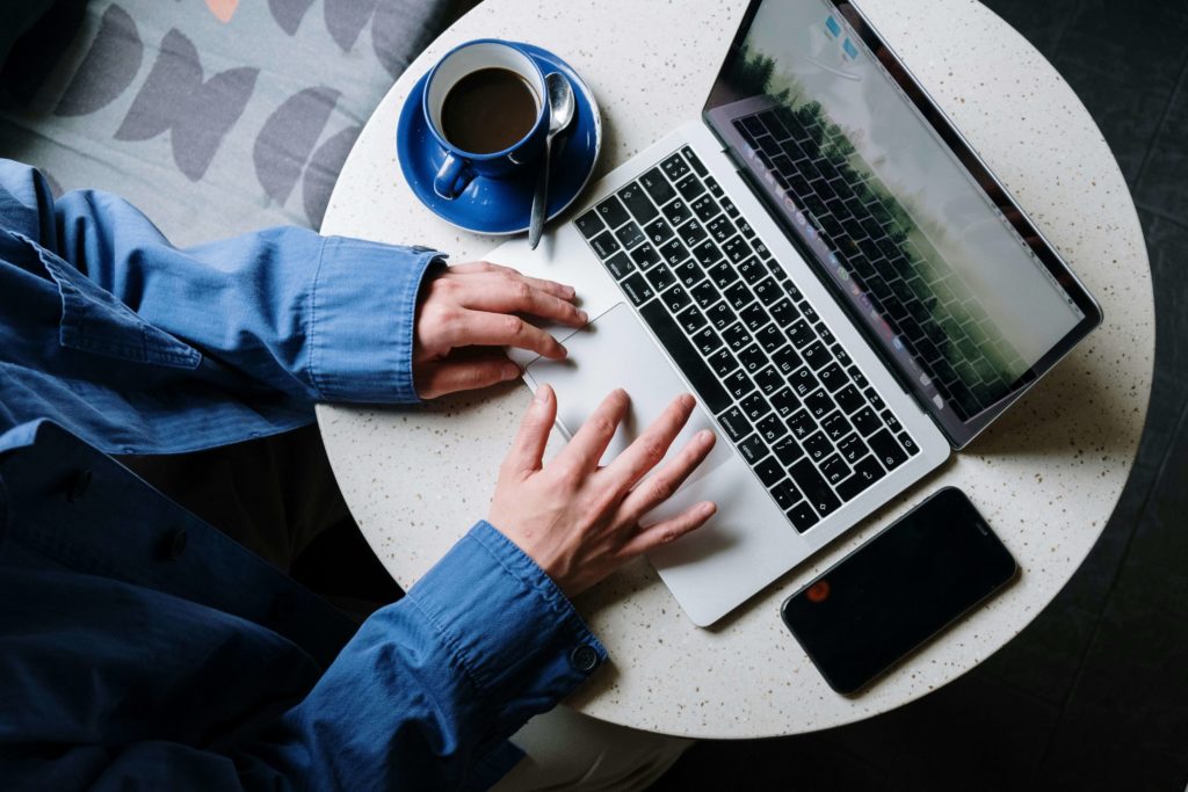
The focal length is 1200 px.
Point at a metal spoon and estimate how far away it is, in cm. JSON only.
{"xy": [556, 126], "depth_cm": 84.3}
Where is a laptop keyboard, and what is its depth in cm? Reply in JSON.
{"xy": [745, 339], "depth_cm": 83.6}
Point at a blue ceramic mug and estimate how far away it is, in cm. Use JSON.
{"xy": [471, 159], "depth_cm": 80.2}
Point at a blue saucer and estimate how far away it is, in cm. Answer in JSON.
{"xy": [509, 191], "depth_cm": 84.8}
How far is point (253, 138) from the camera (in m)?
1.085
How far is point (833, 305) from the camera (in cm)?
83.9
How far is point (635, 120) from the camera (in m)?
0.885
